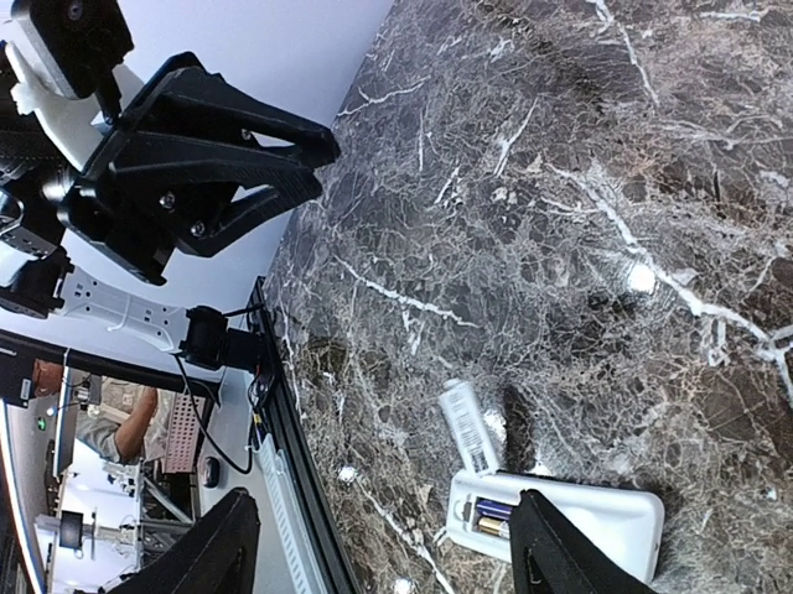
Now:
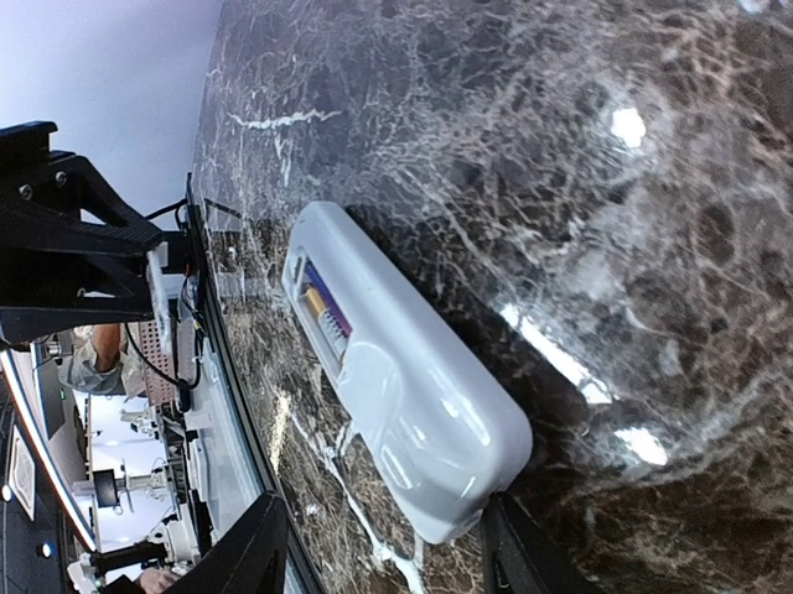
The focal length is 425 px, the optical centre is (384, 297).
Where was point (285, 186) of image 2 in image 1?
[412, 354]
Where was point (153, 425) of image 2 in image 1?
[130, 482]
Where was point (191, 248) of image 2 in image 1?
[265, 351]
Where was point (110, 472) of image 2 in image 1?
[80, 515]
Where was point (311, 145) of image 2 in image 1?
[445, 337]
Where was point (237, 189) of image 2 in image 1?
[344, 329]
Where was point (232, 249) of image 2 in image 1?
[329, 374]
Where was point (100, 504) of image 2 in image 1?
[62, 543]
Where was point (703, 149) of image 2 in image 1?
[675, 420]
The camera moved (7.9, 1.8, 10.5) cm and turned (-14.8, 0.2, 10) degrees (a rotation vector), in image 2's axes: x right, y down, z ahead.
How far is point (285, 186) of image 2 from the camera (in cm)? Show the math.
Same point in image 1: (412, 354)
Lens distortion: small
With the camera's turn undone = (412, 354) rotated by (14.8, -0.2, -10) degrees = (410, 239)
Shift in x = 410 - 285 = 125 px
Pixels from centre = 410 - 384 = 26 px
Depth = (focal length · move right - pixels from centre · move ahead) / shift = (425 · 7.9 - 26 · 10.5) / 125 = (3357.5 - 273) / 125 = 3084.5 / 125 = 24.7 cm
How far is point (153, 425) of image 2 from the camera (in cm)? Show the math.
Same point in image 1: (130, 482)
Lens distortion: too large to triangulate
Depth ≈ 352.9 cm
